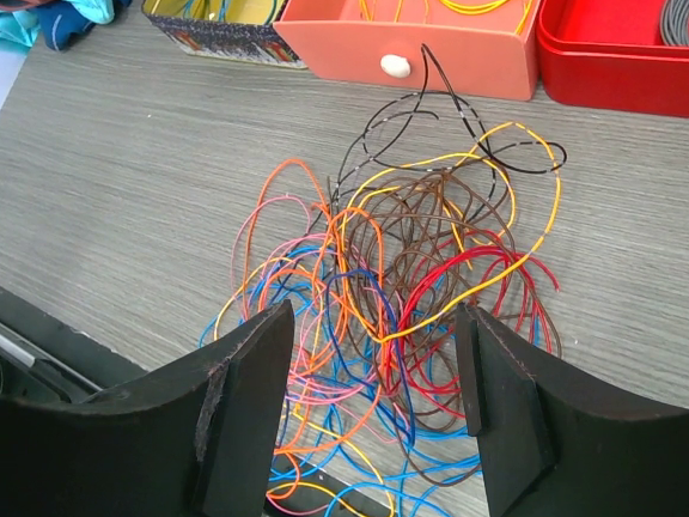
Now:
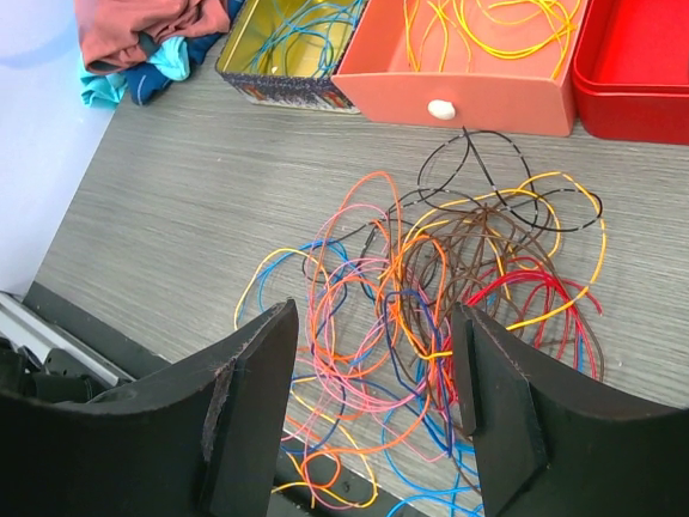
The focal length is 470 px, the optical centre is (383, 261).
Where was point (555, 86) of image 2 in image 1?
[519, 42]
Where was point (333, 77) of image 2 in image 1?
[275, 24]
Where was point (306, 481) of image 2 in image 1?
hidden
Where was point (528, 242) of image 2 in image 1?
[486, 213]
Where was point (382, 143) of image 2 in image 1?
[330, 101]
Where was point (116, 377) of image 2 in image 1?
[33, 357]
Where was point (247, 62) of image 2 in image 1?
[179, 6]
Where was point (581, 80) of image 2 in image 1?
[546, 37]
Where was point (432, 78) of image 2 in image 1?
[386, 28]
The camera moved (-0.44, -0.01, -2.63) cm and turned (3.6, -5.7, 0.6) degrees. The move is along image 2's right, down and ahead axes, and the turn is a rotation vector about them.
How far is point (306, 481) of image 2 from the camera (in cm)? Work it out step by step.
Match in image 1: hidden, so can't triangulate
Estimated depth ≈ 35.7 cm
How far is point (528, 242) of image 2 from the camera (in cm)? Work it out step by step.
Match in image 1: (486, 213)
Lens distortion: small
Without the rotation = (486, 213) rotated by (-3.6, 5.7, -0.6) degrees = (535, 240)
Disparity in x = 535 - 528 = 7 px, too small to triangulate
Estimated depth ≈ 31.8 cm
